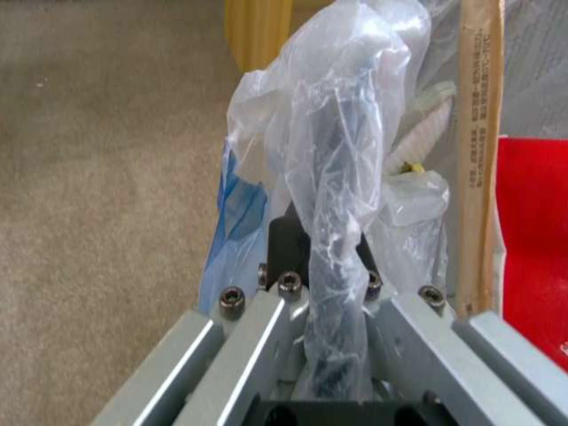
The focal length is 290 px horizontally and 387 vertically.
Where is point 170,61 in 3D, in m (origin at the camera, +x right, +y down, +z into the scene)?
(-0.322, -0.320, 0.808)

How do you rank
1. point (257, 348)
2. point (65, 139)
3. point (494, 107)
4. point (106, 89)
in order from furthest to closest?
point (106, 89), point (65, 139), point (494, 107), point (257, 348)

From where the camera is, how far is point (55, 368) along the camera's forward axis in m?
0.390

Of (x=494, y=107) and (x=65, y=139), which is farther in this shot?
(x=65, y=139)

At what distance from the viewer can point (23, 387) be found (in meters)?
0.373

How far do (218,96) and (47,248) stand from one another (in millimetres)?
454

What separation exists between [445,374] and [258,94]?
0.119 metres

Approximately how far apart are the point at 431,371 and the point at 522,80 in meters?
0.159

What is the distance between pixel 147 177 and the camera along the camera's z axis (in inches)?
23.00

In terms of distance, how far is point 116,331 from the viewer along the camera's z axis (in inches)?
16.84

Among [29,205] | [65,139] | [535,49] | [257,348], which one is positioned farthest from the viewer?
[65,139]

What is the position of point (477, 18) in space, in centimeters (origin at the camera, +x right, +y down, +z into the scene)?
(6.7, -5.1, 10.1)

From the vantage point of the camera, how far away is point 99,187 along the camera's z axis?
21.77 inches

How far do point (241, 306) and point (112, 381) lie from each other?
0.404 m

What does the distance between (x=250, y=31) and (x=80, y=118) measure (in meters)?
0.419

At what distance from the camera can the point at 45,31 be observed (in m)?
0.792

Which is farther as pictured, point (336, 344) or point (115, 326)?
point (115, 326)

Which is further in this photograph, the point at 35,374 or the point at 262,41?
the point at 262,41

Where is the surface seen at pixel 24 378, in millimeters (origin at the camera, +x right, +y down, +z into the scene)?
(-346, 165, 379)

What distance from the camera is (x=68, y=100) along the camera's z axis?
66.5cm

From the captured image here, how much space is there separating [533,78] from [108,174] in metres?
0.641

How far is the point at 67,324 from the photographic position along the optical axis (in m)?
0.420

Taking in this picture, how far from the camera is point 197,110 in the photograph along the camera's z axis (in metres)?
0.715
